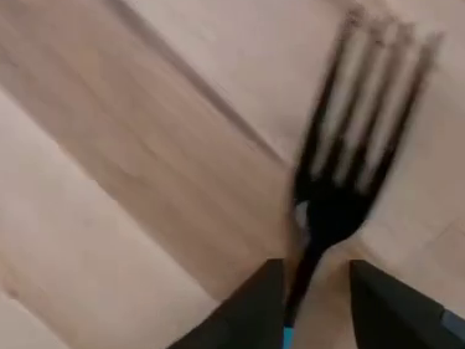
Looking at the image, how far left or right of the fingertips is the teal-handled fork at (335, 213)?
0.3 cm right, more or less.
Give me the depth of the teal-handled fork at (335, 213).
Roughly 10.5 cm.
